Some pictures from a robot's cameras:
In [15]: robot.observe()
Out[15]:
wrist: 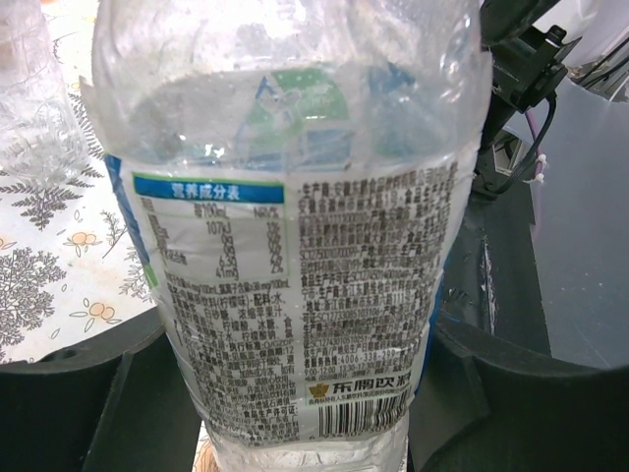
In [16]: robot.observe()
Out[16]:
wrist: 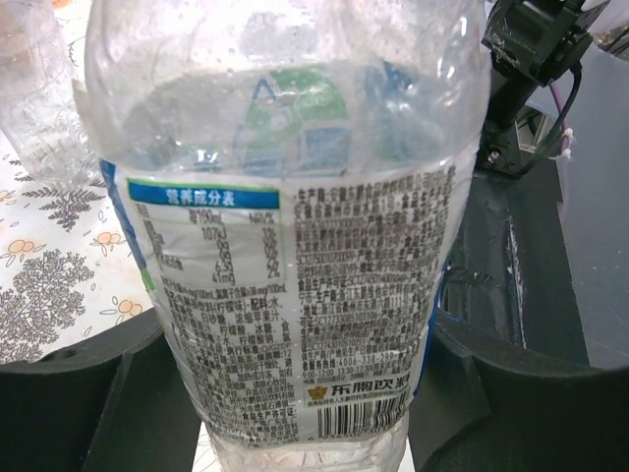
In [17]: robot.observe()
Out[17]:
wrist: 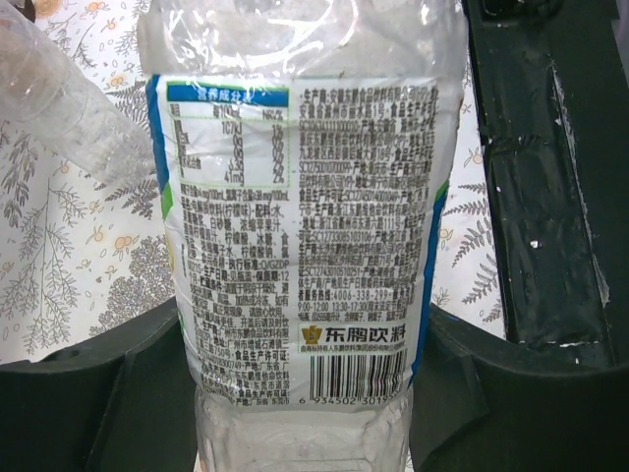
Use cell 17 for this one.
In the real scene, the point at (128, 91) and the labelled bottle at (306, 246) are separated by 40.9cm, point to point.
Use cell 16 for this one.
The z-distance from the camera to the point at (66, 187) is 31.3cm.
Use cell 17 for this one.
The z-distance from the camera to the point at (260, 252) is 7.1cm.
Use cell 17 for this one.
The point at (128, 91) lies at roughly 40.0cm from the camera.
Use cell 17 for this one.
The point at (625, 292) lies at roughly 28.1cm from the camera.
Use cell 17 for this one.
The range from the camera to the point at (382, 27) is 6.1cm.
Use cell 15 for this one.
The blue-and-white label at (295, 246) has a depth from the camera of 5.6cm.
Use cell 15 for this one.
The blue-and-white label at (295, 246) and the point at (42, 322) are 26.5cm apart.
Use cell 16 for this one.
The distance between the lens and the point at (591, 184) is 42.2cm.
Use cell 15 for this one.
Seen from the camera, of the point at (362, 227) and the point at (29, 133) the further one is the point at (29, 133).
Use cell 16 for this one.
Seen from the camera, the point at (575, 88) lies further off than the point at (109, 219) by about 7.4cm.
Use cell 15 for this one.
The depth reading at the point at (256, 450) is 8.9cm.
